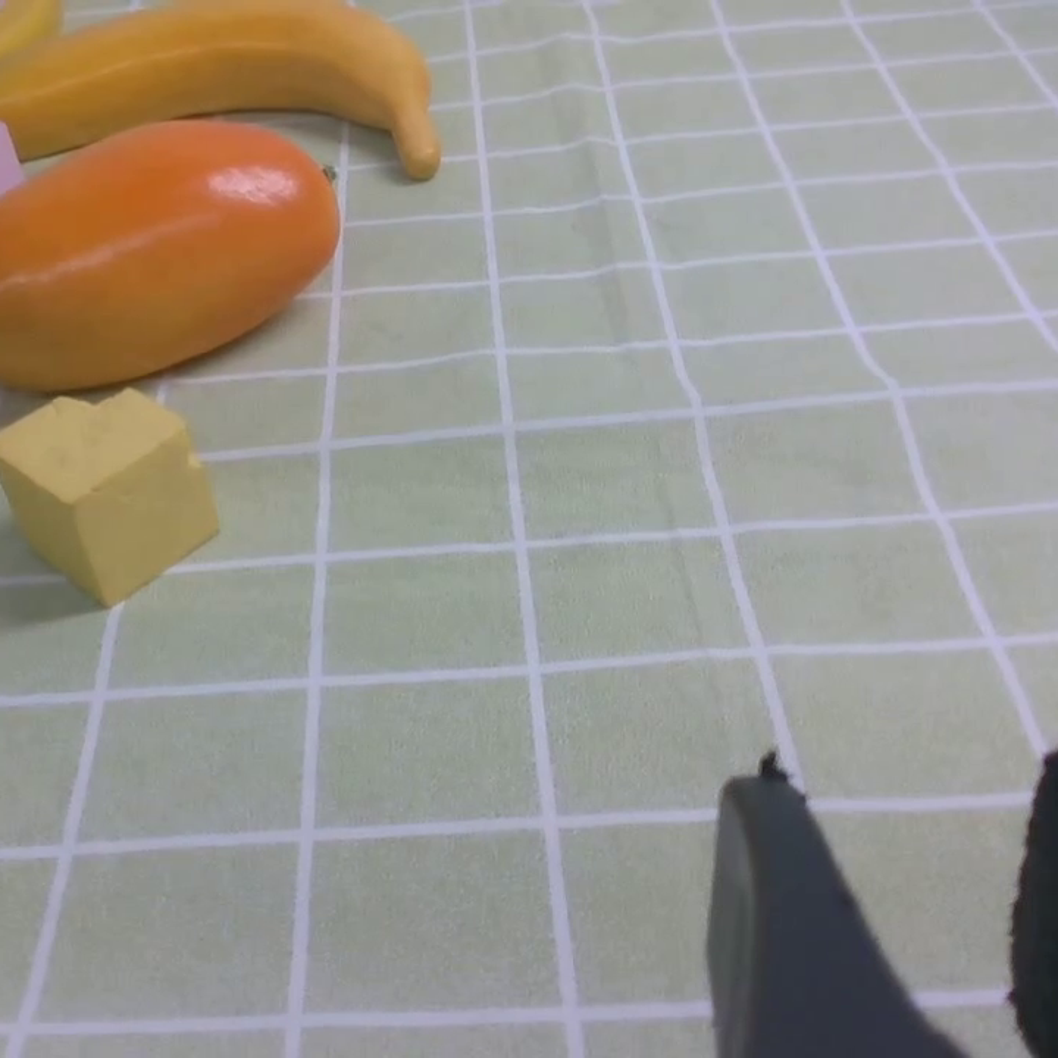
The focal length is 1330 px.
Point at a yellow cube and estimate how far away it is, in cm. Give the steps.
Position in the image: (100, 472)
Edge pixels: (59, 399), (157, 575)
Apparent size = √((157 − 59)² + (575 − 399)²) = 201 px
Physical size ≈ 4.9 cm
Distance = focal length × physical size / apparent size = 1330 × 4.9 / 201 = 32.4 cm
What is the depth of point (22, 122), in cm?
48.5
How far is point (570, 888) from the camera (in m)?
0.254
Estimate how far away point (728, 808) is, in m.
0.112
